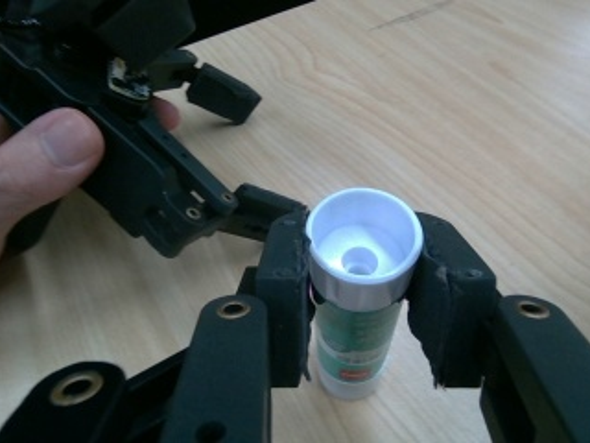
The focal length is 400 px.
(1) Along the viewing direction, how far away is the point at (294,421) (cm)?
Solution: 15.3
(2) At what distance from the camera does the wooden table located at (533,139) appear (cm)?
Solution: 23.1
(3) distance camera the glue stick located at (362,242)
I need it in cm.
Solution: 9.8
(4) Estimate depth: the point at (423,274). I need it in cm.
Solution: 8.3
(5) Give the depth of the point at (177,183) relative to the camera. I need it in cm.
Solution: 15.3
